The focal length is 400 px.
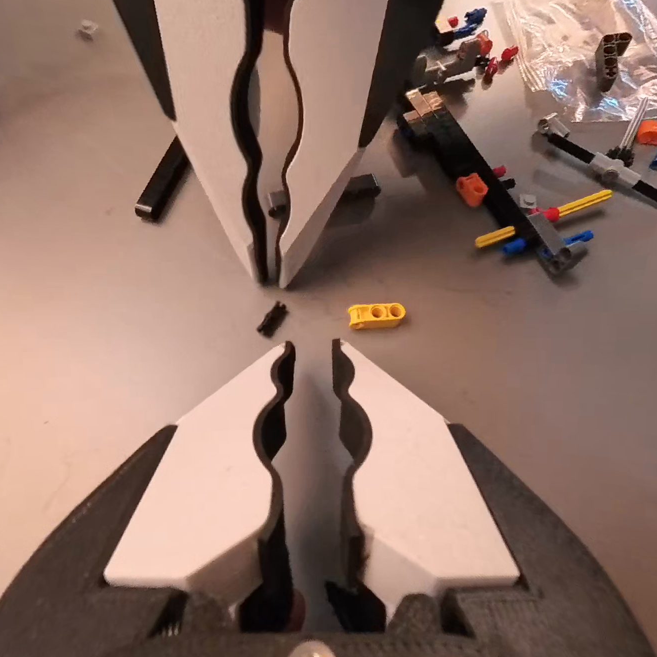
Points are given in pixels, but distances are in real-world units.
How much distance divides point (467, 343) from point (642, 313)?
85 millimetres

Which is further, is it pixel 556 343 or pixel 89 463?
pixel 556 343

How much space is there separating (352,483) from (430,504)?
1.5 cm

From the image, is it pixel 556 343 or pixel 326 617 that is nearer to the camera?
pixel 326 617

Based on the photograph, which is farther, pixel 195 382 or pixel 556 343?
pixel 556 343

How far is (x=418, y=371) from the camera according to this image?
17.0 cm

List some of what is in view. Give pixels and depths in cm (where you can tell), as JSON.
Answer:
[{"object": "clear plastic bag", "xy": [588, 53]}, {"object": "long black beam assembly", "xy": [458, 157], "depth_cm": 21.2}, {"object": "short black pin", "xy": [271, 318], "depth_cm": 17.0}, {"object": "small yellow lego connector", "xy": [376, 316], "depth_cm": 17.8}]

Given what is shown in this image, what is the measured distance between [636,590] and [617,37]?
286 mm

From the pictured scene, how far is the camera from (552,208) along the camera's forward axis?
20.1 centimetres

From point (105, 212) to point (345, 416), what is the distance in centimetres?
15.8

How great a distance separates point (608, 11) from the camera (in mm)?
283

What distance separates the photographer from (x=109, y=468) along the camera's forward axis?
0.462 feet

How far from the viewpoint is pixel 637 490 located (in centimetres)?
15.4

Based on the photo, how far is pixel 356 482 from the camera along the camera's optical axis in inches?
2.99

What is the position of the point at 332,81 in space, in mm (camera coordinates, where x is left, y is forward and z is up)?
(-1, 127, 69)

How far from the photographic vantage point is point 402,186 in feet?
0.702

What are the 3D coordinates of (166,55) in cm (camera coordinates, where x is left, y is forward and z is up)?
(4.7, 12.8, 7.6)

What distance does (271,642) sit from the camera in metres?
0.046
